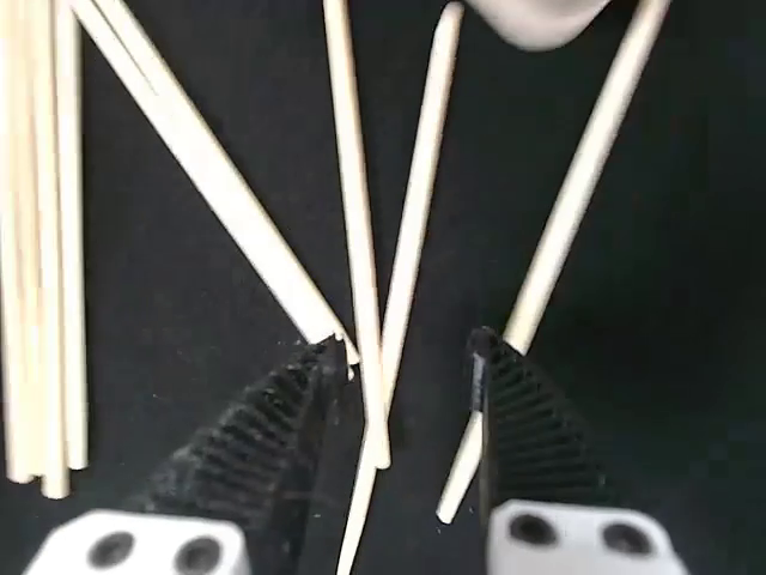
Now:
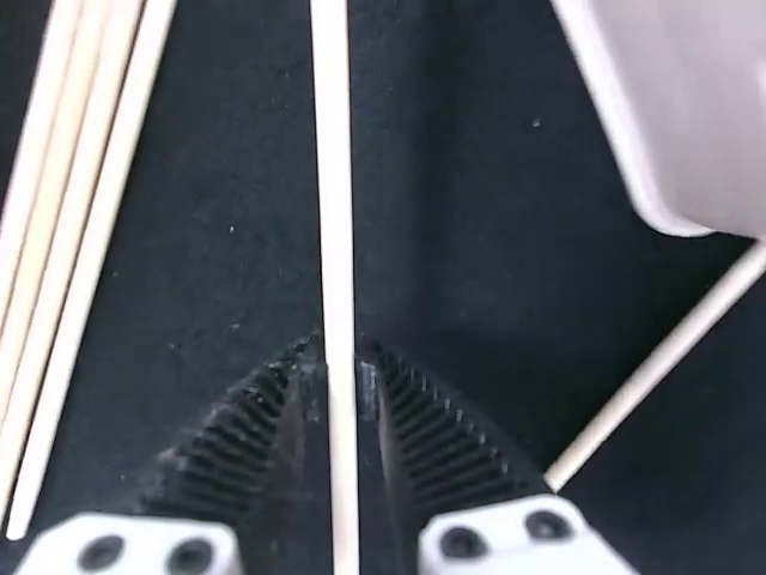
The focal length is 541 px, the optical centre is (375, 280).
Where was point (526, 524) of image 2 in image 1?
on the gripper
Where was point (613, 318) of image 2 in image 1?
[520, 126]
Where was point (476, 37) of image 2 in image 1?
out of view
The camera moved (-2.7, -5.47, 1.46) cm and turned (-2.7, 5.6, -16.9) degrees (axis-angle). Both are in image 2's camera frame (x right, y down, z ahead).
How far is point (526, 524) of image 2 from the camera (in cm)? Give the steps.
Same point in image 1: it moves with the camera, so can't triangulate
Depth by eye ~ 7.8 cm
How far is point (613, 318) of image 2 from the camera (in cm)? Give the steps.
Same point in image 1: (520, 126)
Lens distortion: small
Without the rotation = (520, 126) rotated by (2.7, -5.6, 16.9) degrees = (508, 143)
Parallax in y = 143 - 318 = -175 px
Pixels from centre = 143 - 280 = -137 px
Depth = (focal length * move down - pixels from centre * move ahead) / parallax = (541 * (-5.47) - (-137) * 1.46) / (-175) = (-2959.27 - (-200.02)) / (-175) = -2759.25 / (-175) = 15.8 cm
